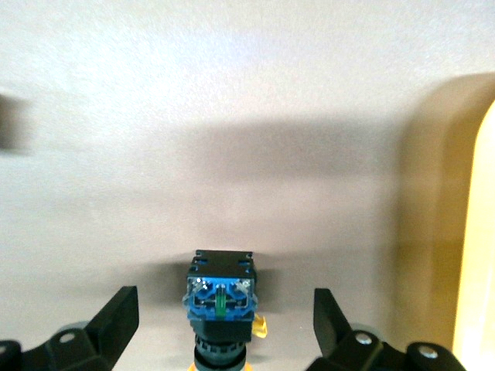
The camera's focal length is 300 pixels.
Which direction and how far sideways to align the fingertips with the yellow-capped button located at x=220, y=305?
It comes to 0.3 cm to the left.
